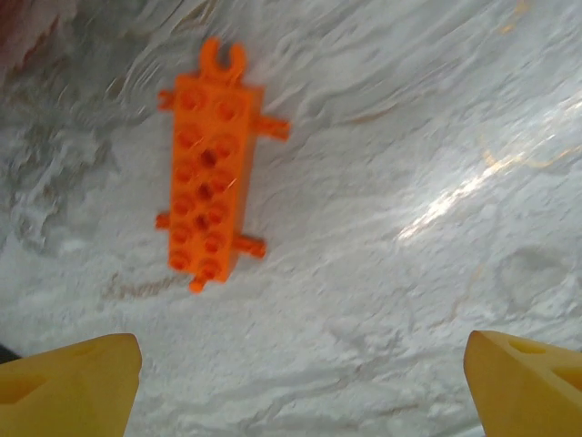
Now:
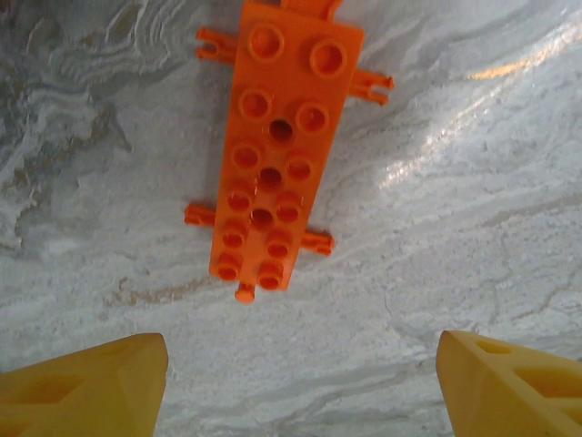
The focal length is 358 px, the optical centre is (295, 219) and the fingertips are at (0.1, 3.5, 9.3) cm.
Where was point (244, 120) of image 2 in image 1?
[181, 150]
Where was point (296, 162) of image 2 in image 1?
[219, 180]
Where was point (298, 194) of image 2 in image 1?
[224, 204]
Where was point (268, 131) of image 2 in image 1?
[199, 158]
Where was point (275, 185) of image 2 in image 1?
[208, 197]
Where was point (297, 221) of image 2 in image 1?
[225, 224]
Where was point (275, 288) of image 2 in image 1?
[213, 278]
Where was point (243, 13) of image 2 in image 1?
[175, 82]
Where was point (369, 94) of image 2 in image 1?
[272, 133]
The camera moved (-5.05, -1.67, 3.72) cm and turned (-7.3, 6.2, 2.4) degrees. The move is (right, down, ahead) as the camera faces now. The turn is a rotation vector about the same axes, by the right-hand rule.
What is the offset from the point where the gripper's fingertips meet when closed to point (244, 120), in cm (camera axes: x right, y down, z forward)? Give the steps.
Same point in image 1: (181, 150)
Lens distortion: small
Without the rotation = (181, 150) rotated by (7.3, -6.2, -2.4) degrees = (128, 103)
Parallax in x = 128 - 244 = -116 px
Pixels from centre = 128 - 295 = -167 px
Depth = (focal length * move right - pixels from centre * move ahead) / parallax = (358 * (-5.05) - (-167) * 3.72) / (-116) = (-1807.9 - (-621.24)) / (-116) = -1186.66 / (-116) = 10.2 cm
Right of the camera = (x - centre x) * depth / focal length = (244 - 295) * 10.2 / 358 = -1.5 cm
Down from the camera = (y - centre y) * depth / focal length = (120 - 219) * 10.2 / 358 = -2.8 cm
From the fingertips = (right, down, depth) - fingertips = (-1.5, -2.8, 10.2) - (0.1, 3.5, 9.3) = (-1.6, -6.3, 0.9) cm
Would the fingertips close on that exact spot? no
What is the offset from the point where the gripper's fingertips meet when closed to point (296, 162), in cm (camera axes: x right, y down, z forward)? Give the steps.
Same point in image 1: (219, 180)
Lens distortion: small
Without the rotation = (219, 180) rotated by (7.3, -6.2, -2.4) degrees = (172, 135)
Parallax in x = 172 - 296 = -124 px
Pixels from centre = 172 - 295 = -123 px
Depth = (focal length * move right - pixels from centre * move ahead) / parallax = (358 * (-5.05) - (-123) * 3.72) / (-124) = (-1807.9 - (-457.56)) / (-124) = -1350.34 / (-124) = 10.9 cm
Right of the camera = (x - centre x) * depth / focal length = (296 - 295) * 10.9 / 358 = 0.0 cm
Down from the camera = (y - centre y) * depth / focal length = (162 - 219) * 10.9 / 358 = -1.7 cm
From the fingertips = (right, down, depth) - fingertips = (0.0, -1.7, 10.9) - (0.1, 3.5, 9.3) = (-0.1, -5.2, 1.6) cm
Would the fingertips close on that exact spot? no
